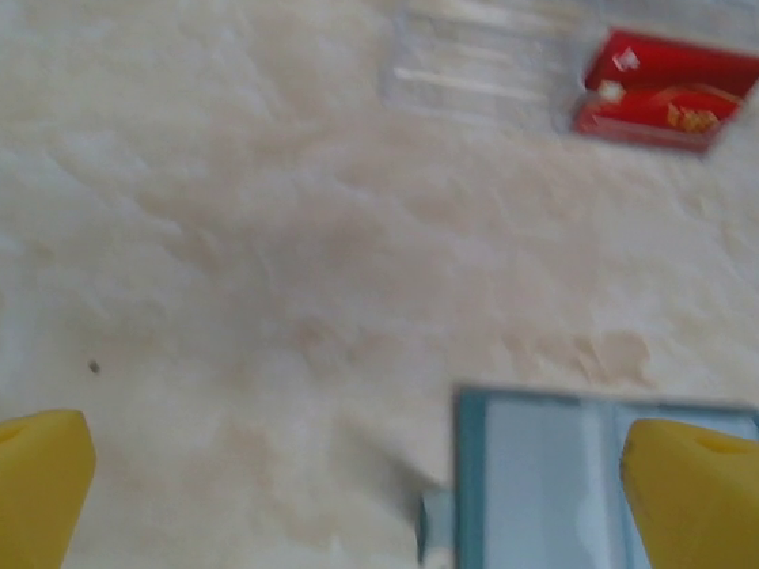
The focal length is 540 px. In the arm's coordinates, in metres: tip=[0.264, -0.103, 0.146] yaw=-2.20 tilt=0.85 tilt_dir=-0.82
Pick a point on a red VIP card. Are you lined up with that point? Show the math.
Red VIP card: pixel (665, 93)
Spot straight below the gripper: (285, 451)
Gap right in the image ≈ 0.187 m
Gap up in the image ≈ 0.178 m
Image right, in the arm's axes = (cos(yaw), sin(yaw)) = (cos(-2.20), sin(-2.20)) = (-0.589, -0.808)
Image up, in the arm's axes = (-sin(yaw), cos(yaw)) = (0.808, -0.589)
Move = gap right · image right + gap up · image up = 0.187 · (-0.589, -0.808) + 0.178 · (0.808, -0.589) = (0.034, -0.256) m
Target = tip + move = (0.264, -0.103) + (0.034, -0.256) = (0.298, -0.359) m
Length of the move = √(0.034² + (-0.256)²) = 0.258 m
Lined up (within 0.02 m)? 0.258 ≥ 0.02, so no
